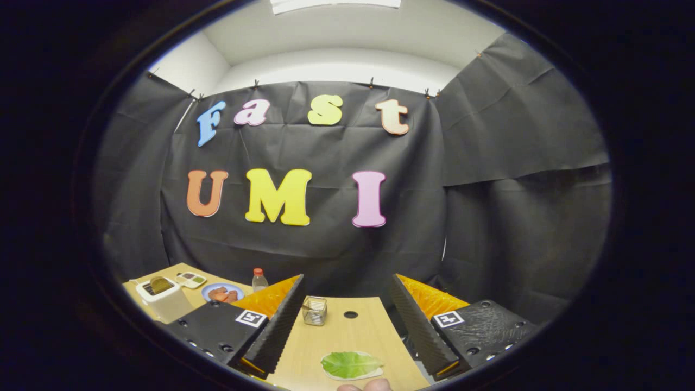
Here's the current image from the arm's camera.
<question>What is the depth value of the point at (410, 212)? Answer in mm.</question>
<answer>835</answer>
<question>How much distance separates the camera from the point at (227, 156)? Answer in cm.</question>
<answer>79.2</answer>
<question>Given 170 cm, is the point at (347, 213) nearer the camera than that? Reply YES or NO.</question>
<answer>YES</answer>
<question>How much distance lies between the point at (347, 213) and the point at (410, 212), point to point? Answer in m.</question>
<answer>0.311</answer>
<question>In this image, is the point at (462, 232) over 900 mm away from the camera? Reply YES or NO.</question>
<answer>NO</answer>
